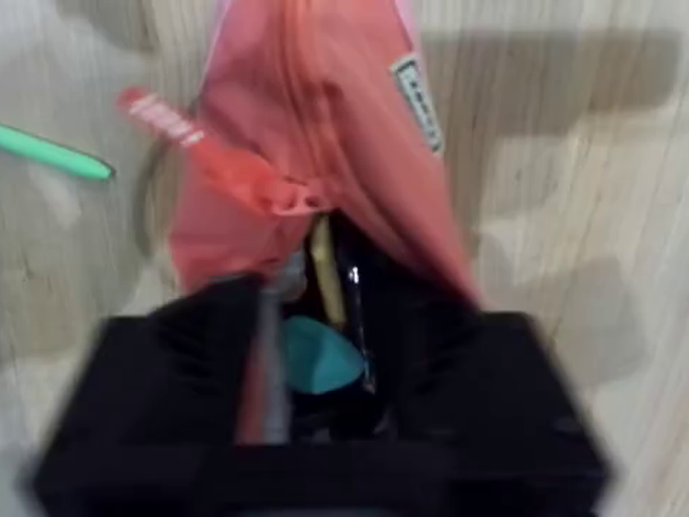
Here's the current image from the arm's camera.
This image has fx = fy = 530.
(1) Estimate the true distance between the point at [587, 184] and the point at [306, 374]. [inches] No need to be exact.
Solution: 6
(2) Using depth, how far is the point at [635, 72] from the point at [161, 69]? [inches] No need to be exact.
Solution: 8
(3) From the viewpoint of this shot, is the point at [306, 374] under 15 in away? Write 1 for yes and 0 for no.
Solution: 1
